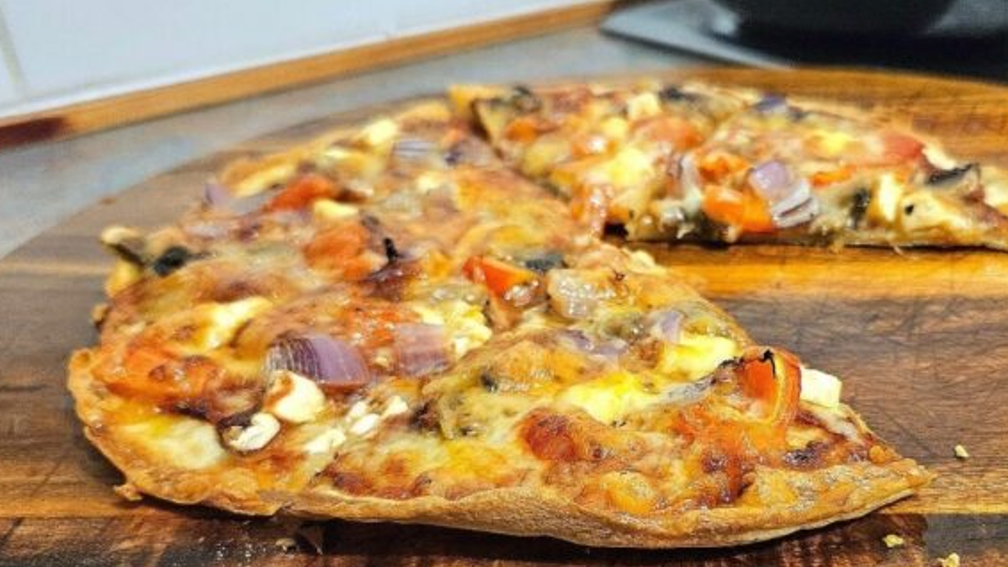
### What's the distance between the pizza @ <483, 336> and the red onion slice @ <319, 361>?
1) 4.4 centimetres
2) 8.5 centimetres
1

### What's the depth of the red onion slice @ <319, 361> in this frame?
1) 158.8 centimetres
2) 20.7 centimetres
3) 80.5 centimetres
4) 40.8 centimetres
4

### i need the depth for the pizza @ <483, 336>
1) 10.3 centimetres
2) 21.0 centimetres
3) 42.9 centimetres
3

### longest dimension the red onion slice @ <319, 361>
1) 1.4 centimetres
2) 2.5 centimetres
2

